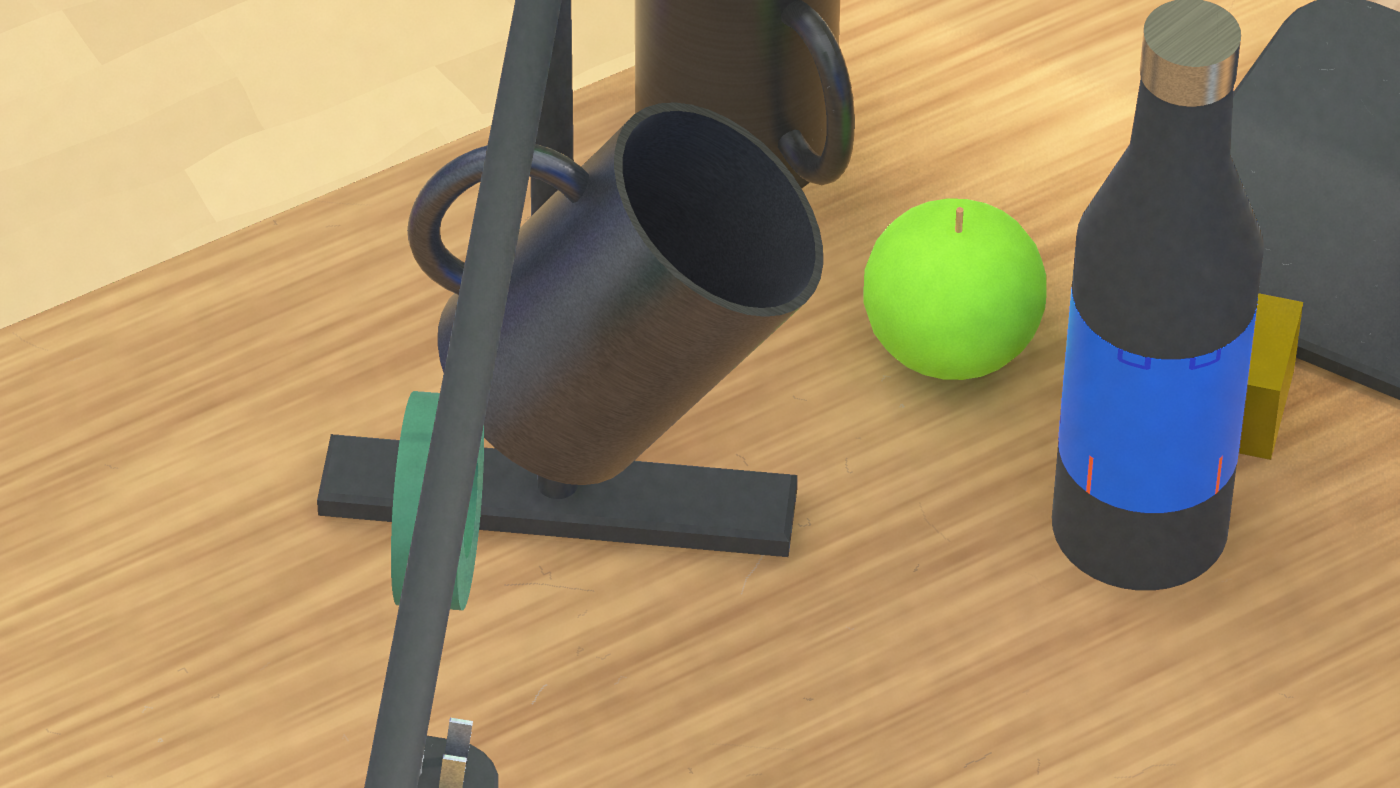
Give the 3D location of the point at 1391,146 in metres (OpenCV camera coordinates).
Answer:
(0.248, -0.089, 1.903)

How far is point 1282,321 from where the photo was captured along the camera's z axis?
1812mm

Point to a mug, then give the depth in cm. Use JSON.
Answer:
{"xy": [754, 73], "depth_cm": 184.8}

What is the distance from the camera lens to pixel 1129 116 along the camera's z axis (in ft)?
6.33

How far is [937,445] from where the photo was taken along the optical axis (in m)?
1.82

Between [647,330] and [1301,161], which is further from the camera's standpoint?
[1301,161]

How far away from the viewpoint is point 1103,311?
1.69 m

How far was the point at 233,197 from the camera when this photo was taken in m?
3.00

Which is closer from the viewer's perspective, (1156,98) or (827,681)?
(1156,98)

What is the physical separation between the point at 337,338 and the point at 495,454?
8.7 cm

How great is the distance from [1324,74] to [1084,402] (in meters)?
0.25

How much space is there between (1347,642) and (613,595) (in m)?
0.24

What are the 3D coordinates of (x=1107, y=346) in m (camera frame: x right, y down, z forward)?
(0.130, -0.015, 1.698)

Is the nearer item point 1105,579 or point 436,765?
point 436,765

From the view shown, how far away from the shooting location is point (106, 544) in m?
1.79

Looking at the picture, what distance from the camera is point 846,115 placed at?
1.83 meters

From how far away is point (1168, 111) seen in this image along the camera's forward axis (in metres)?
1.63

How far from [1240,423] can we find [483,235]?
33.3cm
